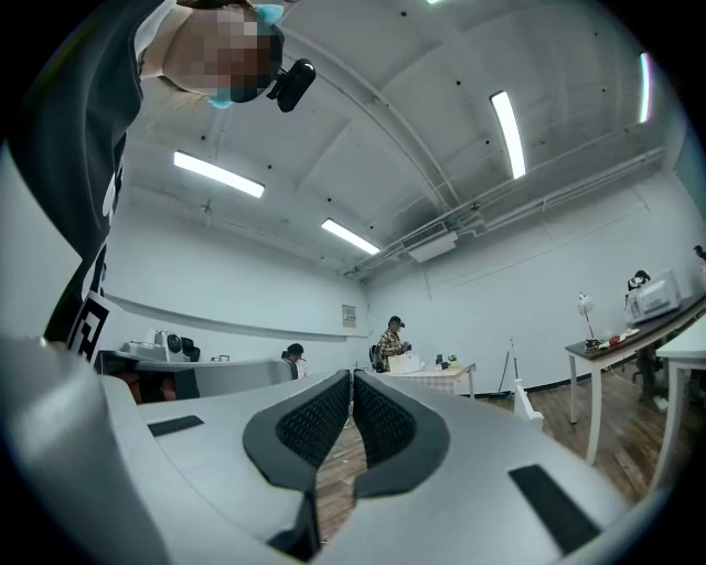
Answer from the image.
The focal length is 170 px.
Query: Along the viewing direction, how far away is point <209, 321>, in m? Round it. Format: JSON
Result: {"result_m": 2.1}
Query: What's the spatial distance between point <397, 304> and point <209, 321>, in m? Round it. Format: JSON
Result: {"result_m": 3.9}
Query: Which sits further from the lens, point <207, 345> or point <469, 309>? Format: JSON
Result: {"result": "point <469, 309>"}
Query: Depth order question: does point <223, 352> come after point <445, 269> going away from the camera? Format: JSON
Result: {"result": false}
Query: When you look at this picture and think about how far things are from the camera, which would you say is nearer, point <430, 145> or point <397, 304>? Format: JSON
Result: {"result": "point <430, 145>"}
